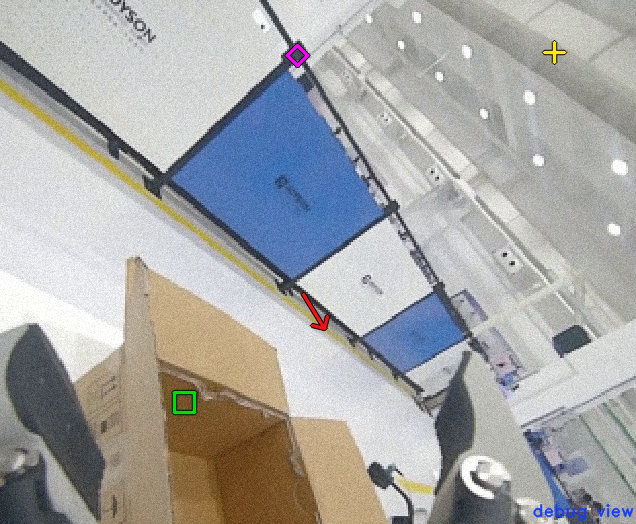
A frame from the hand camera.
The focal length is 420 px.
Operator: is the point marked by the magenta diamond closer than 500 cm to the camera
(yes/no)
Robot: Yes.
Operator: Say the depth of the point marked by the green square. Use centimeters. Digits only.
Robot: 48
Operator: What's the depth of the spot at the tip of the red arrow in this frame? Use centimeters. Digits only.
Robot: 392
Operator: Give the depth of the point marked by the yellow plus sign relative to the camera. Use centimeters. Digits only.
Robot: 607
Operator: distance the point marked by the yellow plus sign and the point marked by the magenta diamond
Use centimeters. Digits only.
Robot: 504
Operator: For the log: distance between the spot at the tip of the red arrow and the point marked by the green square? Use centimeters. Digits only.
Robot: 348
